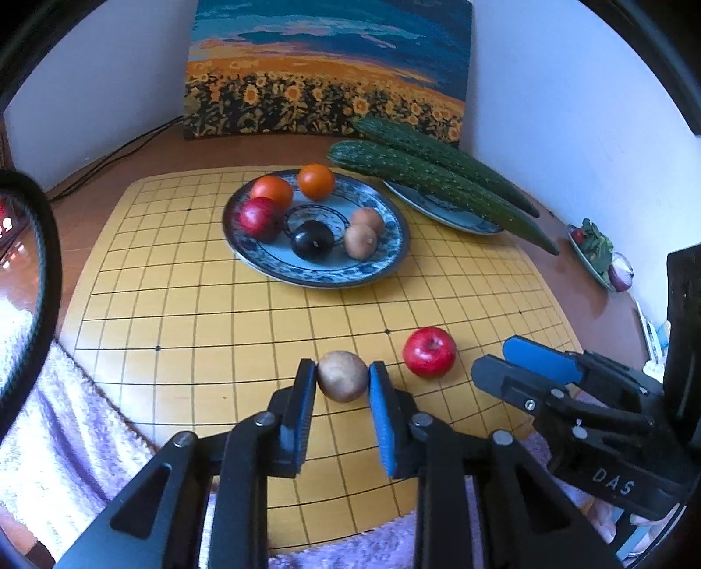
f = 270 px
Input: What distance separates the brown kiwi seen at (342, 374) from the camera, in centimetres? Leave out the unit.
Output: 11.1
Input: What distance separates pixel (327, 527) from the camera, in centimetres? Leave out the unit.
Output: 9.4
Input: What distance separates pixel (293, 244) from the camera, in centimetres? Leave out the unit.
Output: 17.3
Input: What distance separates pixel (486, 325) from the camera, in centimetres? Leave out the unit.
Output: 19.1
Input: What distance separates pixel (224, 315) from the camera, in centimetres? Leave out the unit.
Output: 15.3
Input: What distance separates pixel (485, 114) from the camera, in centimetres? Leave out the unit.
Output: 41.3
